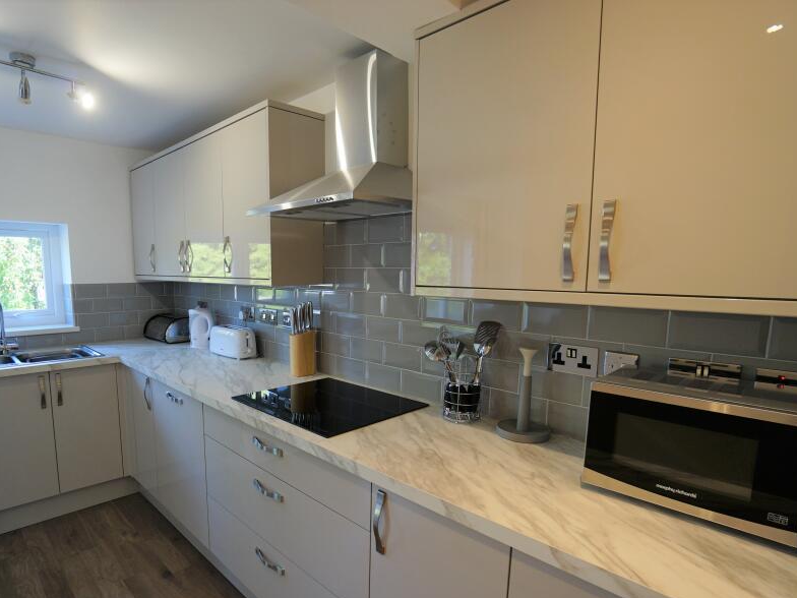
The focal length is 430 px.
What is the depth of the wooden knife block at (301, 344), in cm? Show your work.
Endpoints: (302, 302), (302, 378)
Actual span ≈ 38.0 cm
Span in pixels = 378 − 302 = 76 px
Distance = focal length × actual span / span in pixels = 430 × 38.0 / 76 = 215.0 cm
